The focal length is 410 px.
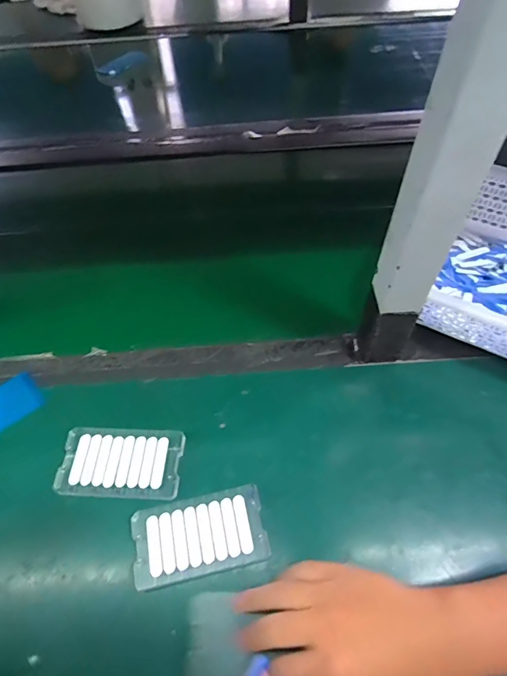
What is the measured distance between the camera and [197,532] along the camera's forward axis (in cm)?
37.3

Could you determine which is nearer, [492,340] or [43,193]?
[492,340]

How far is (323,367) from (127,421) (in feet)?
0.759

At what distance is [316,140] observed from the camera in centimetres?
74.0

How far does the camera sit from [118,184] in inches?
36.67

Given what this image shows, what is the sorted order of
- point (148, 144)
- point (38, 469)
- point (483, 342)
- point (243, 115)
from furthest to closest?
point (243, 115)
point (148, 144)
point (483, 342)
point (38, 469)

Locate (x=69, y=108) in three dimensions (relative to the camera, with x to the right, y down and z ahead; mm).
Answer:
(-774, -959, 1782)

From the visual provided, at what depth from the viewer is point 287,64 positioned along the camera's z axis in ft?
3.741

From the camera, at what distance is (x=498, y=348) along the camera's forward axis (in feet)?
1.511

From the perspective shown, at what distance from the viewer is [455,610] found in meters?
0.278

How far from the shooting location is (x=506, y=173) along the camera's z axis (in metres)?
0.554

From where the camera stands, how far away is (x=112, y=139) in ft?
2.566

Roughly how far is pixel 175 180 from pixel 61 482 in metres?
0.717

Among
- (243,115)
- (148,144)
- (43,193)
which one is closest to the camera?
(148,144)

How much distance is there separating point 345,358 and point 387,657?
29.0 centimetres

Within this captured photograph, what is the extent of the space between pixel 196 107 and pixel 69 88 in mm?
527

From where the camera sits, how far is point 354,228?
678 millimetres

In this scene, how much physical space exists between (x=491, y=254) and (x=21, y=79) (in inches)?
73.92

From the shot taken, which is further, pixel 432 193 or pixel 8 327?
pixel 8 327

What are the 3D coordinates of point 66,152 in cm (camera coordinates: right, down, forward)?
(-34.7, -34.2, 78.1)

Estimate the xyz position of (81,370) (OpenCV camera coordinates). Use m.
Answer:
(-0.206, 0.040, 0.491)

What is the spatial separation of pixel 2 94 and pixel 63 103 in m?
0.219

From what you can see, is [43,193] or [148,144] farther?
[43,193]
